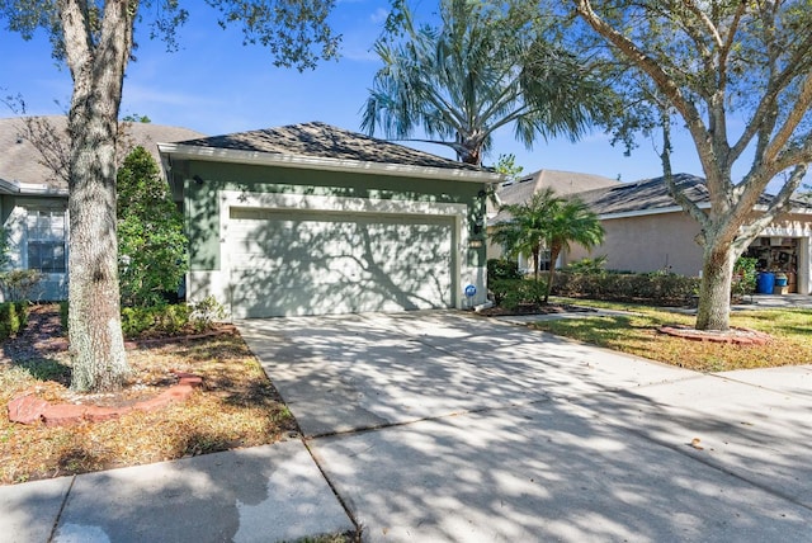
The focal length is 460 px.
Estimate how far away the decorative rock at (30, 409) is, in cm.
357.0
